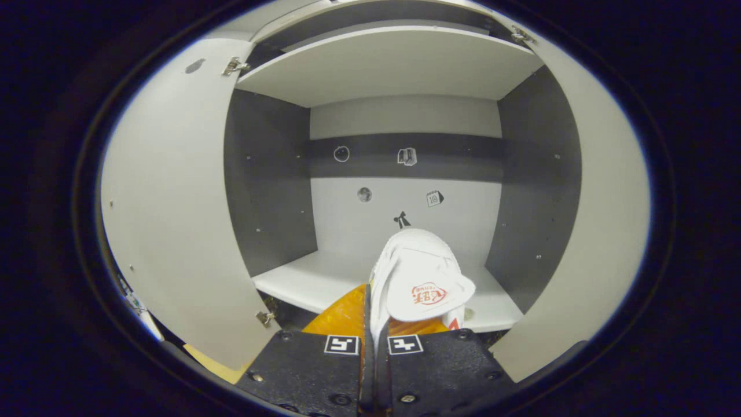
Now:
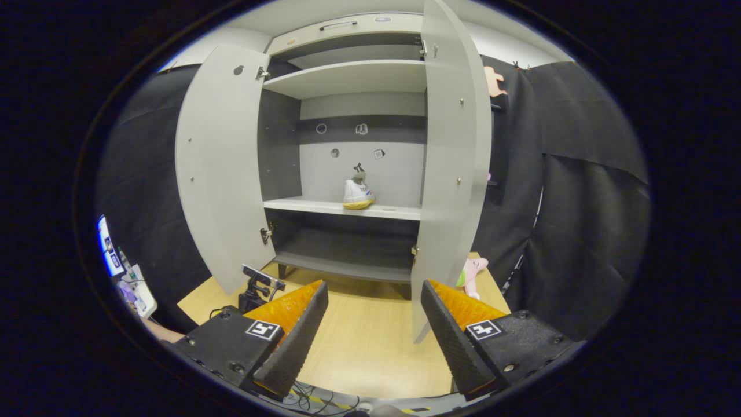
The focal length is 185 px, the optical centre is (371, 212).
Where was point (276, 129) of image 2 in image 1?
[266, 157]
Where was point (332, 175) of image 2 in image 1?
[361, 230]
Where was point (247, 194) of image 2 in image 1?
[223, 276]
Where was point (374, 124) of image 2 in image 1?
[426, 149]
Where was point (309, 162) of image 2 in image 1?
[326, 207]
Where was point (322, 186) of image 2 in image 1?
[348, 244]
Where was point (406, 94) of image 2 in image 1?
[473, 101]
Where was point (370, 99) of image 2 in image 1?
[418, 108]
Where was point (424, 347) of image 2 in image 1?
out of view
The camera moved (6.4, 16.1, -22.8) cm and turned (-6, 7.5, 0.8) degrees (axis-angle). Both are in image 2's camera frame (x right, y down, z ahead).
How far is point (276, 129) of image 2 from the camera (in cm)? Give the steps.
Same point in image 1: (266, 157)
Lens distortion: too large to triangulate
Depth ≈ 50.3 cm
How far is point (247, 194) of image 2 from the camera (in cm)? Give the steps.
Same point in image 1: (223, 276)
Lens distortion: too large to triangulate
Depth ≈ 42.3 cm
